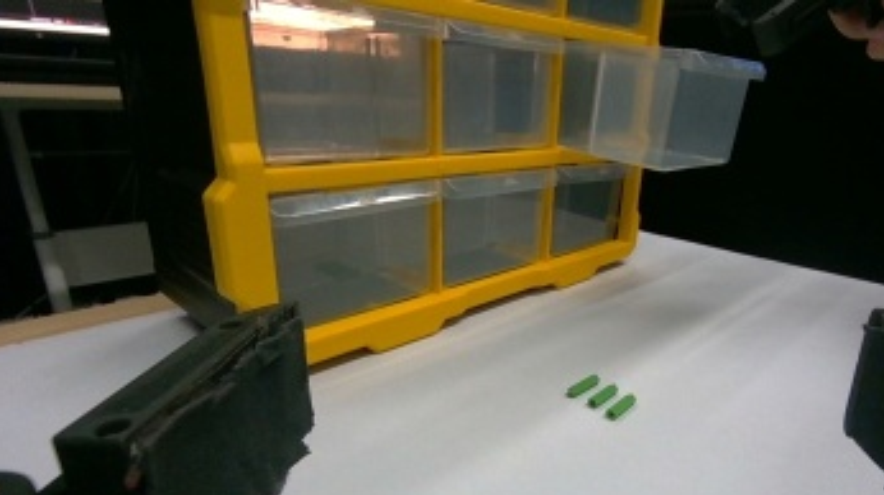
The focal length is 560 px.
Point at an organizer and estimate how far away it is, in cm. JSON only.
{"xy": [374, 192], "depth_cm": 33.0}
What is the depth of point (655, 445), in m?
0.285
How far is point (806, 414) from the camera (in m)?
0.323
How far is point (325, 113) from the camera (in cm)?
30.2
